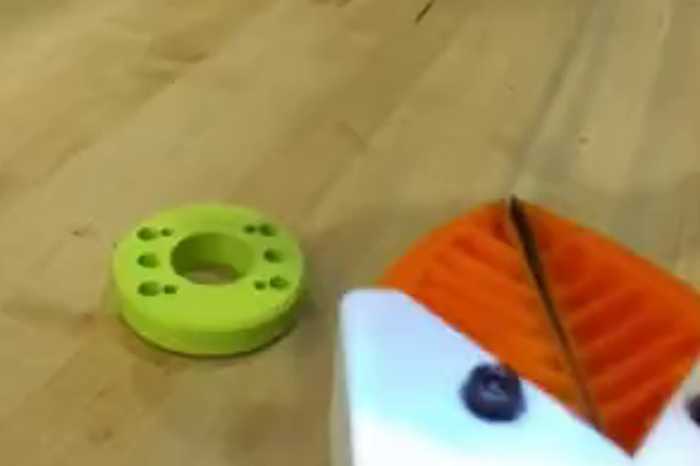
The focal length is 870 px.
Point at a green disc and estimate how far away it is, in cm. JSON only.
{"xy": [209, 256], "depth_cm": 41.6}
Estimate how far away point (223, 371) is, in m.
0.370
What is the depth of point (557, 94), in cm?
59.8
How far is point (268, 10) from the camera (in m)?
0.669
